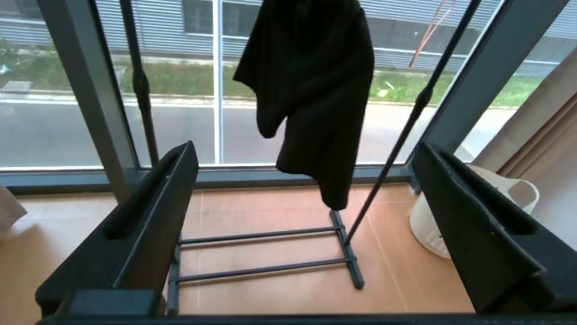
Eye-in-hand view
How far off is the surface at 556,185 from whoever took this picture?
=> The camera sees the surface at 556,185 at a depth of 56.3 in.
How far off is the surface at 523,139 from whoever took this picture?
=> The camera sees the surface at 523,139 at a depth of 50.2 in.
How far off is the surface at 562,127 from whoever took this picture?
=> The camera sees the surface at 562,127 at a depth of 47.5 in.
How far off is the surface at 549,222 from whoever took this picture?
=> The camera sees the surface at 549,222 at a depth of 57.7 in.
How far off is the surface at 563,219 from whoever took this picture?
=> The camera sees the surface at 563,219 at a depth of 55.9 in.
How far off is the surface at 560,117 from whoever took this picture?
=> The camera sees the surface at 560,117 at a depth of 46.6 in.
